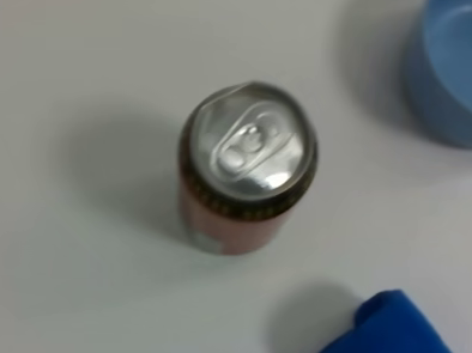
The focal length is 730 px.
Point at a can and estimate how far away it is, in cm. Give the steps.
Location: (248, 148)
Endpoints: (180, 168), (315, 168)
Size in the image = 315 − 180 = 135 px
Physical size ≈ 6.0 cm
Distance from the camera = focal length × physical size ÷ size in the image = 730 × 6.0 ÷ 135 = 32.4 cm
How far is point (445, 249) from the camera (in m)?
0.42
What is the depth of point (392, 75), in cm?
44.9
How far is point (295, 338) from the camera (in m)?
0.41
